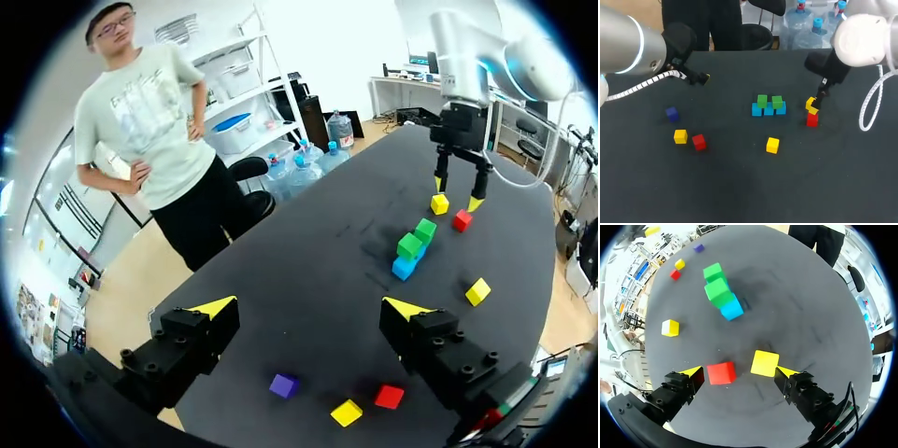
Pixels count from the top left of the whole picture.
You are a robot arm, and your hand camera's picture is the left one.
depth at the purple cube @ (282, 386) - 20.9 cm
depth at the point at (327, 334) - 27.6 cm
depth at the point at (162, 292) - 141.4 cm
depth at the point at (416, 207) - 39.1 cm
depth at the point at (423, 175) - 45.1 cm
depth at the point at (214, 137) - 127.5 cm
estimated depth of the point at (466, 302) - 23.2 cm
viewer distance to the point at (210, 382) - 24.4 cm
